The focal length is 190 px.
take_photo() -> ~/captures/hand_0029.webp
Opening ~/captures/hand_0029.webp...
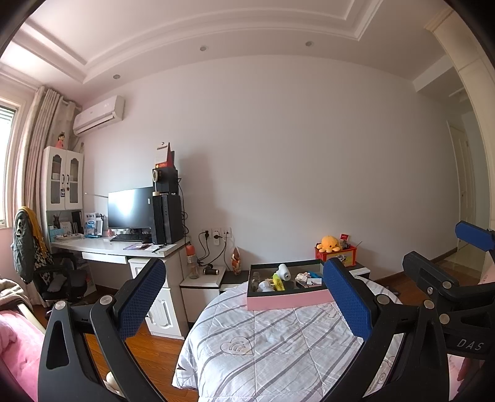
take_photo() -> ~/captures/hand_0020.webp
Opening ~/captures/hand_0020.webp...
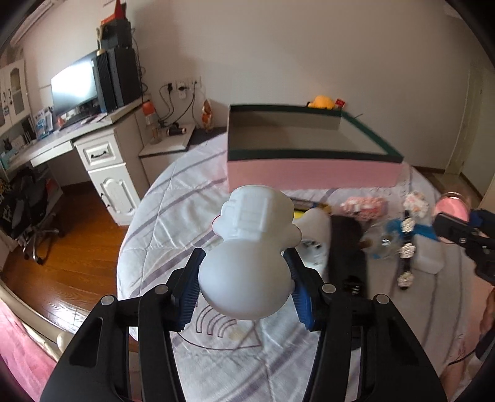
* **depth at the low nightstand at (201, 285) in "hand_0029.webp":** 1.25 m
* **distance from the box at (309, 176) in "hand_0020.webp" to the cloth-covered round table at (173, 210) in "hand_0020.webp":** 0.17 m
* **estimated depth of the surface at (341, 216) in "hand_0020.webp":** 0.20 m
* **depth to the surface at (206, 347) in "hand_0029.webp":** 0.31 m
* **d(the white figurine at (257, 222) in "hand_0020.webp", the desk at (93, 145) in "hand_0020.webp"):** 1.02 m
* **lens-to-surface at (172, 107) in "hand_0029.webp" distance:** 1.66 m
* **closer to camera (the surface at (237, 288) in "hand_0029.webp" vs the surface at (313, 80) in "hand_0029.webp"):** The surface at (237, 288) in "hand_0029.webp"
